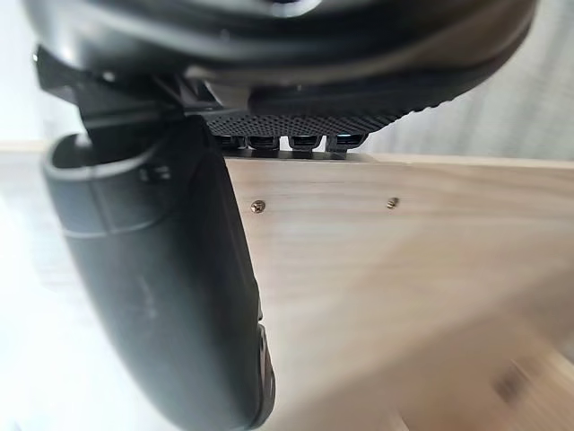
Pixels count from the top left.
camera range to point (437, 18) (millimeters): 51
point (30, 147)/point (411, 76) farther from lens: point (30, 147)
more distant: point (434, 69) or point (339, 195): point (339, 195)
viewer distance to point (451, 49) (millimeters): 64
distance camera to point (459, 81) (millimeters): 79
